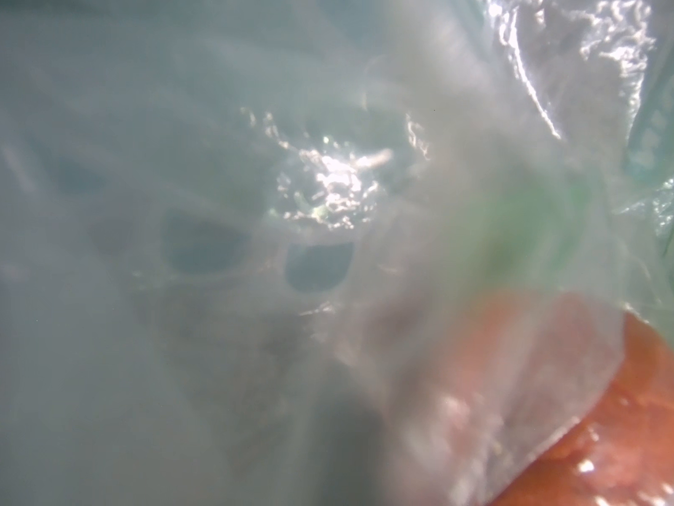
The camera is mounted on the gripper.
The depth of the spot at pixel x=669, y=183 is 6 in.
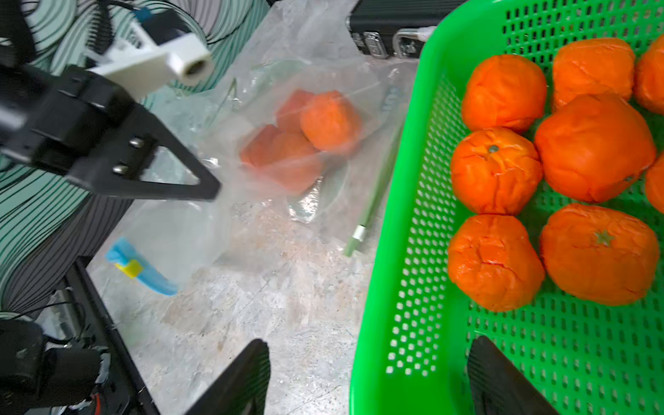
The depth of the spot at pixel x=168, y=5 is 26 in.
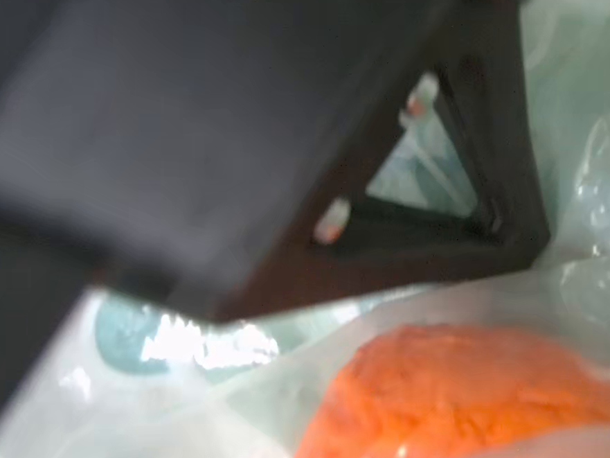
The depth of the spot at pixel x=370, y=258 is 3 in.
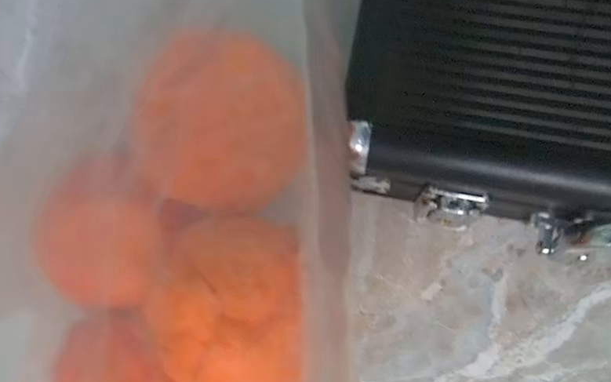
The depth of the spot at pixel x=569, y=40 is 9 in.
